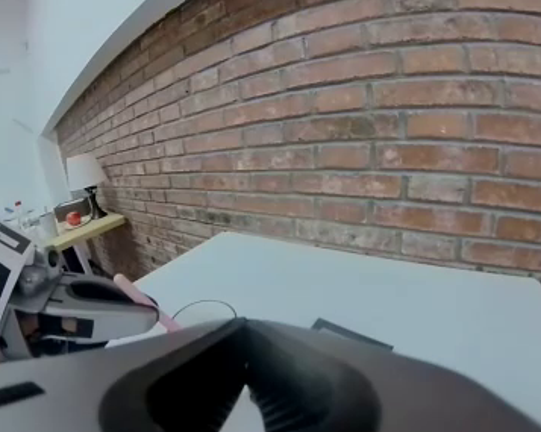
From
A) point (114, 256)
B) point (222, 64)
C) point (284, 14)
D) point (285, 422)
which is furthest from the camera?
point (114, 256)

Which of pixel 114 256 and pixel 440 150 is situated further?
pixel 114 256

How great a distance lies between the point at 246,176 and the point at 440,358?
537mm

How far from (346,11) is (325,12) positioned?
0.043m

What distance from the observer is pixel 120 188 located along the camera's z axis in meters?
1.017

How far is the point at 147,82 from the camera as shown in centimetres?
66.6

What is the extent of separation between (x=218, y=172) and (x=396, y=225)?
1.543 ft

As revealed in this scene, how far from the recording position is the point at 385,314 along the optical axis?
0.321 meters

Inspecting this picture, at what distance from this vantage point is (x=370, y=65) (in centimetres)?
35.6

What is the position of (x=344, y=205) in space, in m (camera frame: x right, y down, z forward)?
(0.158, -0.022, 0.477)

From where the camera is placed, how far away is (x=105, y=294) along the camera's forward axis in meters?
0.197

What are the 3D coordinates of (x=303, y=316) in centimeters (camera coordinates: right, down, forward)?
(5.4, 16.0, 34.9)

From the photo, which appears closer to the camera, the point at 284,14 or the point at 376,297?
the point at 376,297

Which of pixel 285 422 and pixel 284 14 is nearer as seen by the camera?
pixel 285 422

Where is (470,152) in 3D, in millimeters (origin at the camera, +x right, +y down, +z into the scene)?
(348, -107, 319)

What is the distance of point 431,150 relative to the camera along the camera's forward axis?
0.356 meters

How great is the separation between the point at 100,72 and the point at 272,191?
92.1cm

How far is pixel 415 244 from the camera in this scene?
421 millimetres

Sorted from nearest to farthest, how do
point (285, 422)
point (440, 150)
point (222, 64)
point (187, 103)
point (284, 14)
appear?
point (285, 422)
point (440, 150)
point (284, 14)
point (222, 64)
point (187, 103)

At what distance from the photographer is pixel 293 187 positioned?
20.79 inches

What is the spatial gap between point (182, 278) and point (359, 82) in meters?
0.540

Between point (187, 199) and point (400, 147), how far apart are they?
64.5 centimetres

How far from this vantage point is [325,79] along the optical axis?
0.407m
